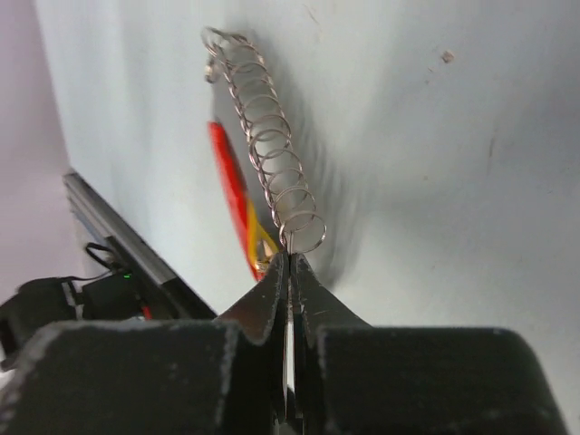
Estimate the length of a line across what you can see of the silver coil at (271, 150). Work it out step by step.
Physical size ≈ 14.9 cm
Opposite edges: (216, 29), (316, 247)
Size in pixels = √((316 - 216)² + (247 - 29)²) = 240 px
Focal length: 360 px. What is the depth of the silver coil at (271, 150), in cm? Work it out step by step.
Distance = focal length × physical size / size in pixels = 360 × 14.9 / 240 = 22.4 cm
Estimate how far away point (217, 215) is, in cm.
28.8
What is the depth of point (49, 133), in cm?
59.3
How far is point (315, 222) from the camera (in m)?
0.20
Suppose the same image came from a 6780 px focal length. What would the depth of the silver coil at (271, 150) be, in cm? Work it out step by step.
Distance = focal length × physical size / size in pixels = 6780 × 14.9 / 240 = 420.9 cm
